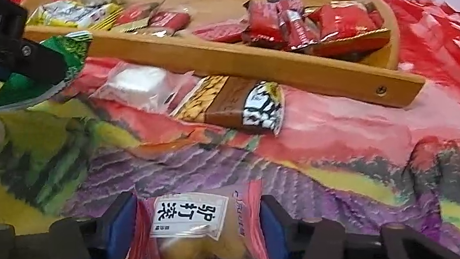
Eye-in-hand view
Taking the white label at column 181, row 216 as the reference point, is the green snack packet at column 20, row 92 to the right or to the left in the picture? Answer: left
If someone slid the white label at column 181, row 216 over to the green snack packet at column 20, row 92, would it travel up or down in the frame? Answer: up
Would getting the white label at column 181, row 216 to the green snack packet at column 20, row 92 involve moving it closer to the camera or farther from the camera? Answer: farther
